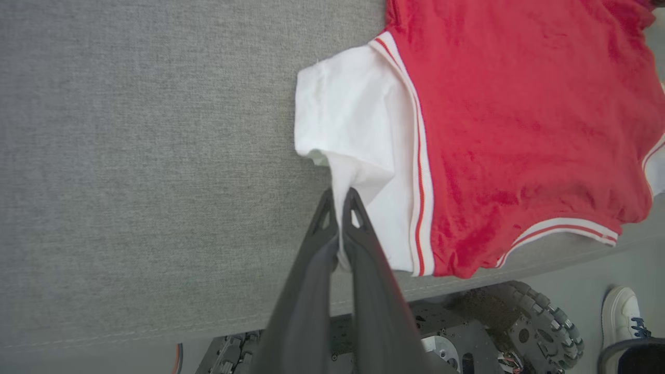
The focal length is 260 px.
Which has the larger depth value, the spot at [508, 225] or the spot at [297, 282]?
Of the spot at [508, 225] and the spot at [297, 282], the one sitting further away is the spot at [508, 225].

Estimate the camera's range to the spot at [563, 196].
The spot at [563, 196] sits 21.3 cm from the camera.

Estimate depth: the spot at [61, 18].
The spot at [61, 18] is at a depth of 12.3 cm.

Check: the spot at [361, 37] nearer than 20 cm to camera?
Yes.

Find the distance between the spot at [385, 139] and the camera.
From the look of it, the spot at [385, 139] is 14.3 cm from the camera.

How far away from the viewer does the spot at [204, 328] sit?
From the look of it, the spot at [204, 328] is 15.4 cm from the camera.

